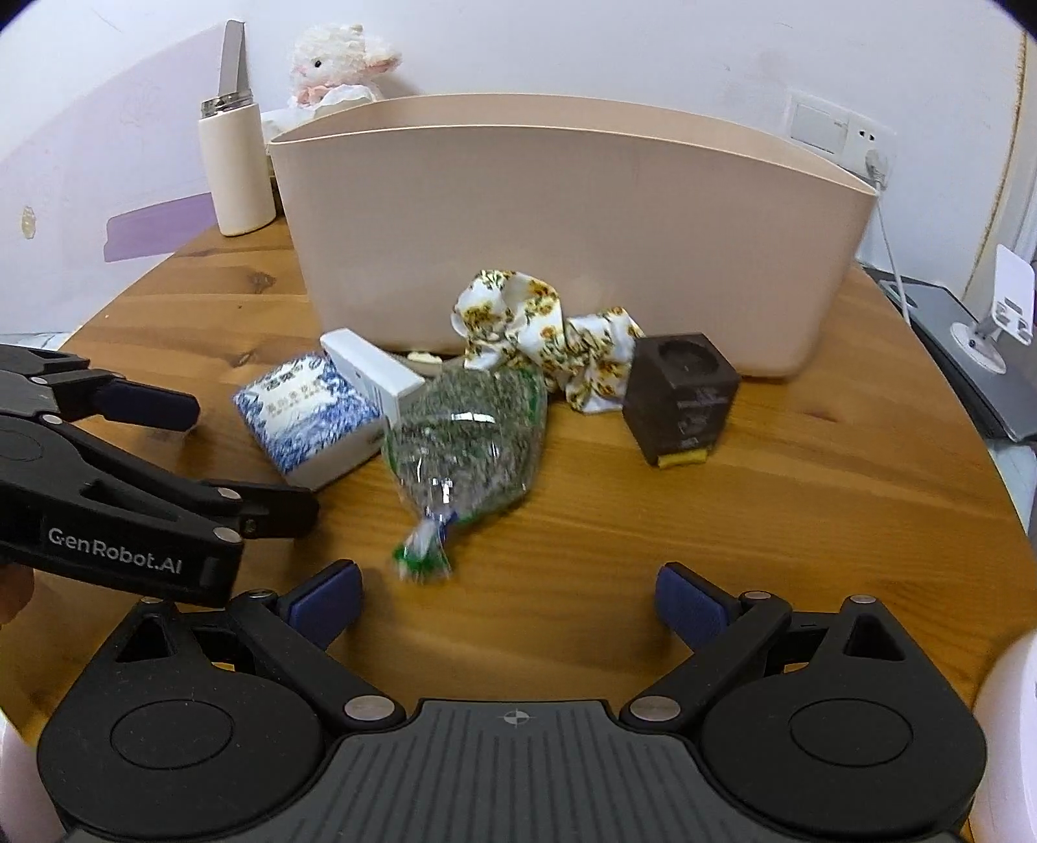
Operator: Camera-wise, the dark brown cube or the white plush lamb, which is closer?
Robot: the dark brown cube
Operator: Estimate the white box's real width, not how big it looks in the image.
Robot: 19mm
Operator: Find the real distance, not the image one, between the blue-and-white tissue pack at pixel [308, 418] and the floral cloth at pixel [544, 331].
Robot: 97mm
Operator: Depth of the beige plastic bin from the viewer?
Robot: 171mm
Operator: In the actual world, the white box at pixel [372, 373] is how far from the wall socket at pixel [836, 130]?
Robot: 652mm
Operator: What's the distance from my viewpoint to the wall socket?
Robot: 413mm
